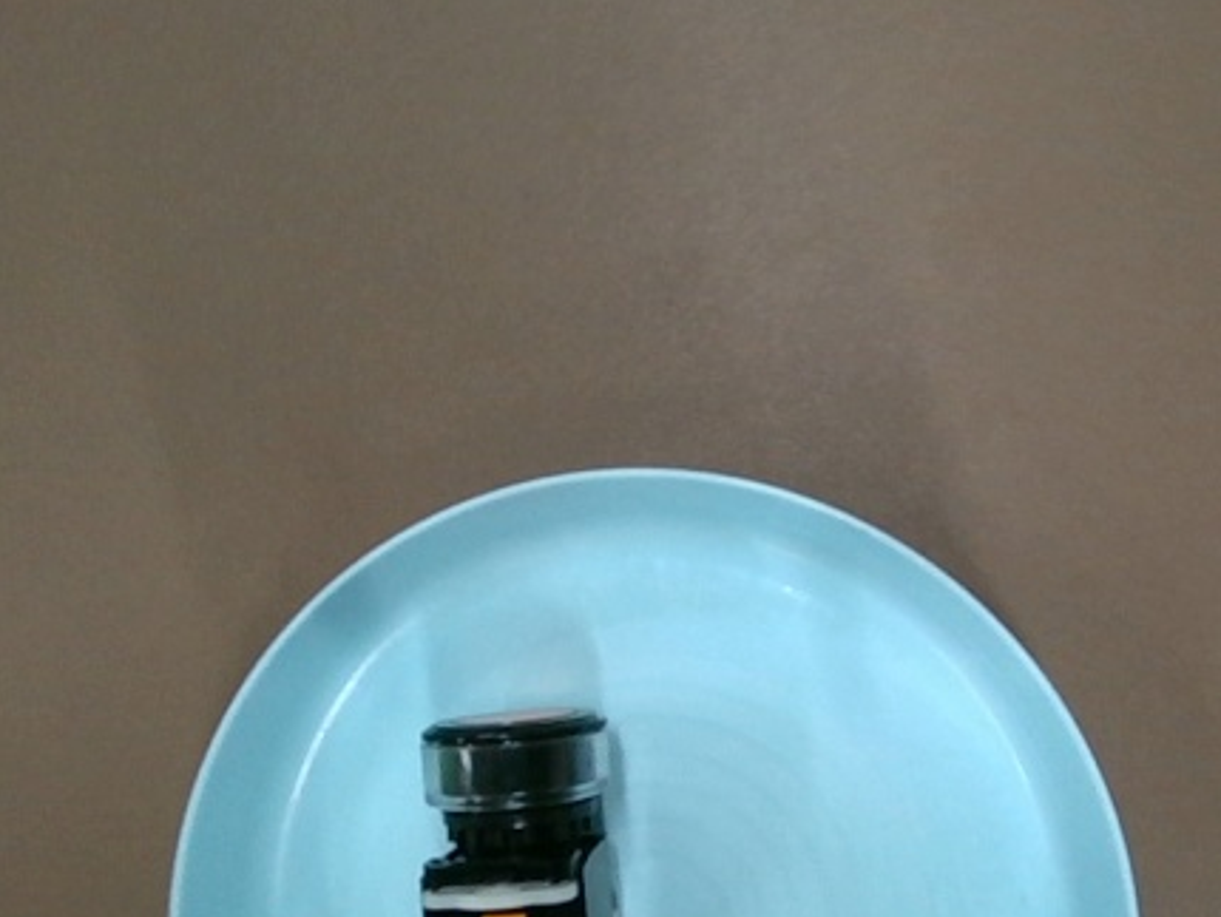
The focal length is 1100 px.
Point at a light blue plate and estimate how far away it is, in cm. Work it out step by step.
Pixel: (856, 804)
Edges: (177, 865), (1125, 865)
Size in the image = 1125 − 177 = 948 px
Physical size ≈ 18.1 cm
Distance = focal length × physical size / size in the image = 1100 × 18.1 / 948 = 21.0 cm
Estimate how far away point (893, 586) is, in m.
0.210
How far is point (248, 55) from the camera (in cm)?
23.1
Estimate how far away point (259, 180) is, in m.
0.231
